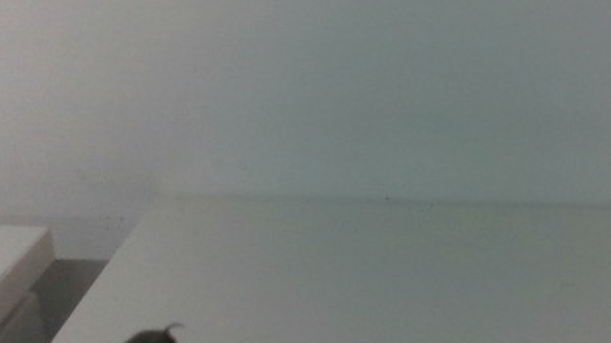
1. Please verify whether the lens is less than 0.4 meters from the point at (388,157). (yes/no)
no
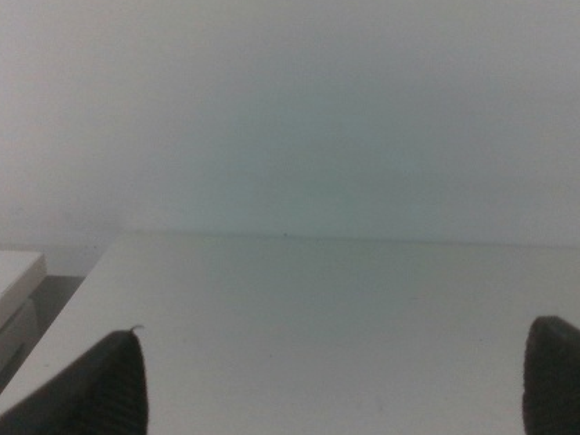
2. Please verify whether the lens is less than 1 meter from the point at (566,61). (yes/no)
yes
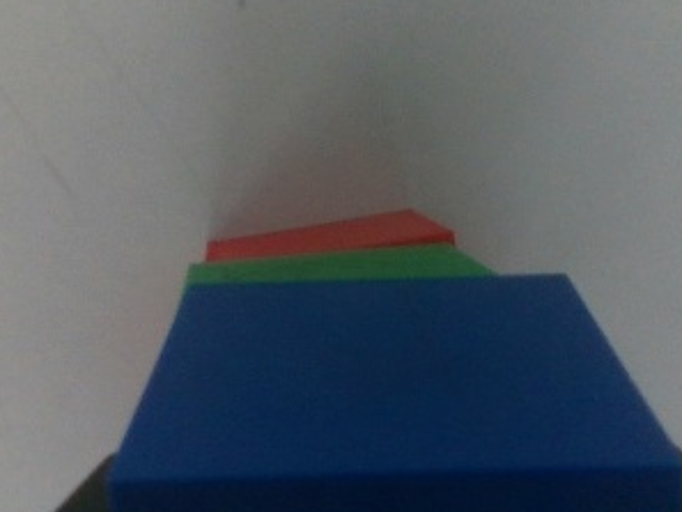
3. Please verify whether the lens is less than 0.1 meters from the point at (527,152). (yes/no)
no
